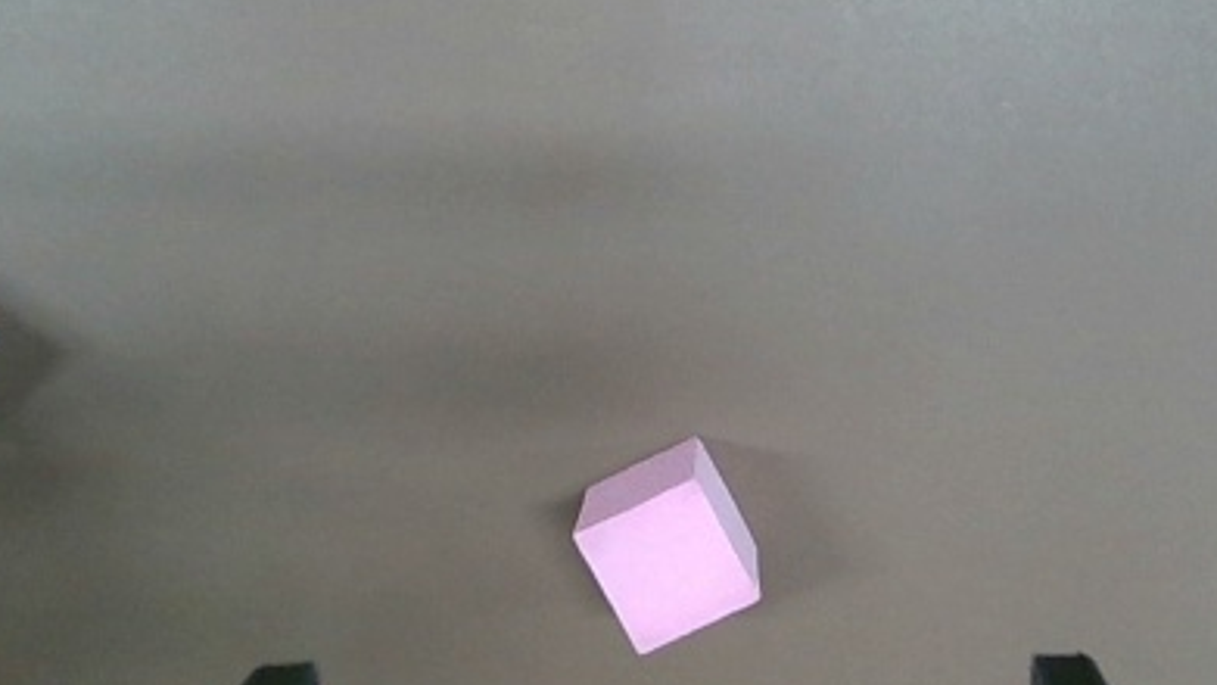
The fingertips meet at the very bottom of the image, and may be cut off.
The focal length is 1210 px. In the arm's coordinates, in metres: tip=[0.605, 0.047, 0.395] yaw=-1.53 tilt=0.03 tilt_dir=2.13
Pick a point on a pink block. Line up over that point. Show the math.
Pink block: at (661, 533)
Spot straight below the gripper: (753, 251)
Offset right in the picture ≈ -0.040 m
Offset up in the picture ≈ -0.112 m
Picture right, in the arm's axes = (cos(yaw), sin(yaw)) = (cos(-1.53), sin(-1.53)) = (0.041, -0.999)
Picture up, in the arm's axes = (-sin(yaw), cos(yaw)) = (0.999, 0.041)
Move = offset right × picture right + offset up × picture up = -0.040 × (0.041, -0.999) + (-0.112) × (0.999, 0.041) = (-0.114, 0.035) m
New position = tip + move = (0.605, 0.047) + (-0.114, 0.035) = (0.491, 0.082) m
Length of the move = √((-0.114)² + 0.035²) = 0.119 m
Lined up to begin with (within 0.02 m)? 0.119 ≥ 0.02, so no
